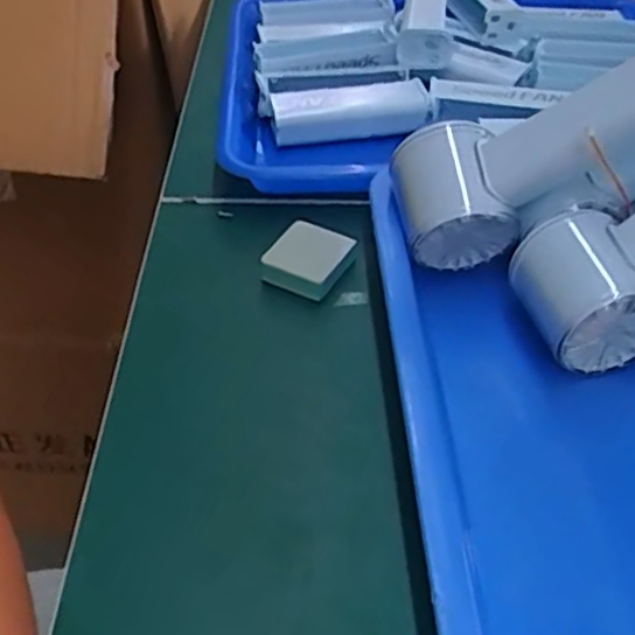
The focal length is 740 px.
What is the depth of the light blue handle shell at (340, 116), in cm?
47.4
